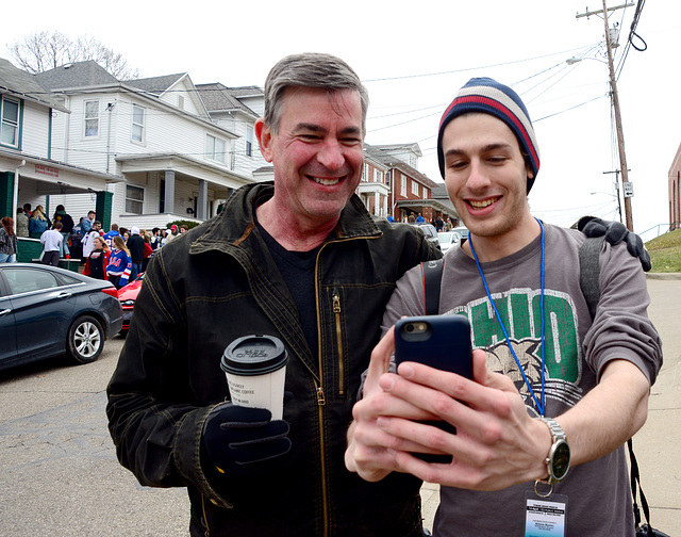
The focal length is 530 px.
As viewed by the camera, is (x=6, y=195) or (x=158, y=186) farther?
(x=158, y=186)

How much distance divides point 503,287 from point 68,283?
848 cm

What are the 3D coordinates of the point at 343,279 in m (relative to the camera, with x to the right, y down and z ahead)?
(0.01, 0.05, 2.15)

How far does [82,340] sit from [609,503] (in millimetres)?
8597

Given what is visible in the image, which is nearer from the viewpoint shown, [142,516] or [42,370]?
[142,516]

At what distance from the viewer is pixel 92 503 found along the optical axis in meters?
4.05

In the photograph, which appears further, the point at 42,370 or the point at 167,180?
the point at 167,180

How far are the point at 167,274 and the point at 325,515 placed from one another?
1.08m

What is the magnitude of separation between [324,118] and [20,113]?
23988 mm

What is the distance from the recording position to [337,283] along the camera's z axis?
2.14 m

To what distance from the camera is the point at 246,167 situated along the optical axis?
33906mm

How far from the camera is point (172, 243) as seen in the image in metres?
2.19

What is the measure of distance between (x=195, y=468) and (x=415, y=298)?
99cm

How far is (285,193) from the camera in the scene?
7.41 ft

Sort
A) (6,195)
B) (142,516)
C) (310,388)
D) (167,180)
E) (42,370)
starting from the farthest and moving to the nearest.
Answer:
(167,180) > (6,195) > (42,370) > (142,516) > (310,388)

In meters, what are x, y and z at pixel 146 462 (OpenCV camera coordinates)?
(-0.69, 0.69, 1.89)

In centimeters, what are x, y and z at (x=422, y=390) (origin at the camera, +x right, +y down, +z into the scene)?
(17, 24, 107)

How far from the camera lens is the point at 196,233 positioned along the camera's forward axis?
86.4 inches

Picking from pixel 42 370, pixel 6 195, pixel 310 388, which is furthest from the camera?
pixel 6 195

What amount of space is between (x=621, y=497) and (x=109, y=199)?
24890mm

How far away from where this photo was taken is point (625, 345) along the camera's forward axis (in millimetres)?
1497

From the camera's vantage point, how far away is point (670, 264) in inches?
760

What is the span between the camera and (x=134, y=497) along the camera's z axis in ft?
13.7
